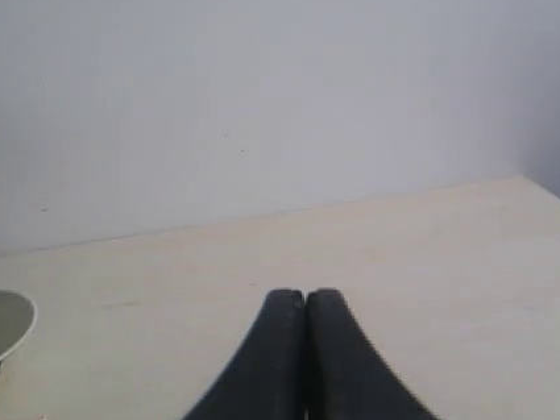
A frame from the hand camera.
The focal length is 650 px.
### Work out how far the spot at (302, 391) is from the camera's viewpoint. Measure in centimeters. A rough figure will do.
It's 10 cm away.

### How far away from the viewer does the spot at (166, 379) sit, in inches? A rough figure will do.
I'd say 19 in.

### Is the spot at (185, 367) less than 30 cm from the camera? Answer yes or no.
No.

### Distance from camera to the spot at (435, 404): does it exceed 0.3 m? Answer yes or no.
Yes.

